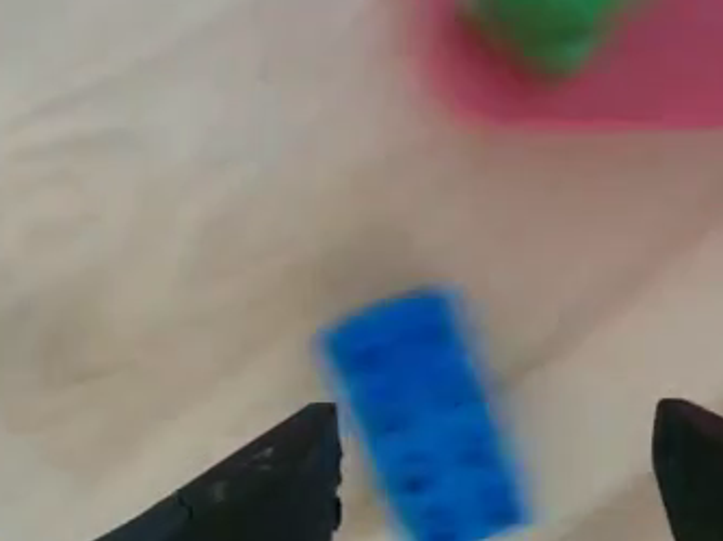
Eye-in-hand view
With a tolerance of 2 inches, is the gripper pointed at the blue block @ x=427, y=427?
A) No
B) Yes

B

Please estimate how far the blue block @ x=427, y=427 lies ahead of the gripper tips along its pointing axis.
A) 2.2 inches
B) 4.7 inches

A

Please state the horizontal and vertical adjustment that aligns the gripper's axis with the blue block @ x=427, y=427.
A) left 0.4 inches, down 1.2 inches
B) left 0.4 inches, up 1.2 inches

A

